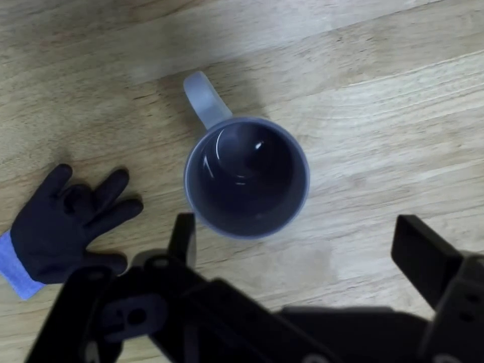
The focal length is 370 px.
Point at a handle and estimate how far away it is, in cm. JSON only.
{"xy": [213, 111], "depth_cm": 25.6}
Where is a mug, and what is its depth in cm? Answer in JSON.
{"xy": [246, 177], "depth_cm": 36.5}
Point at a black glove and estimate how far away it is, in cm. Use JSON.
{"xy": [65, 217], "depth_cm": 37.6}
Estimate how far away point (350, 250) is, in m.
0.40
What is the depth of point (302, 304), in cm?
41.8
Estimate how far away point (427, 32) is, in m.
0.33
